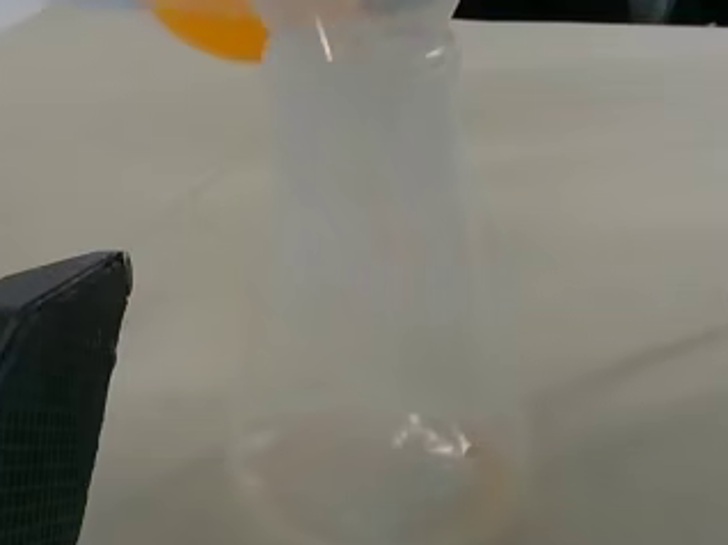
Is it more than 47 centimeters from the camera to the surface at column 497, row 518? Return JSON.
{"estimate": false}
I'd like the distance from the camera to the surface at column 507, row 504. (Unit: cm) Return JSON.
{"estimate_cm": 25.8}
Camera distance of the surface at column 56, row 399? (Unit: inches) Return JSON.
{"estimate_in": 3.1}
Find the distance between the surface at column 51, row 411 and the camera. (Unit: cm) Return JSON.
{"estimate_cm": 7.8}
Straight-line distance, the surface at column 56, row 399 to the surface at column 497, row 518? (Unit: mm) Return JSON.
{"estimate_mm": 196}
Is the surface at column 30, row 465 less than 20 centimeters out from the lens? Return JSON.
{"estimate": true}
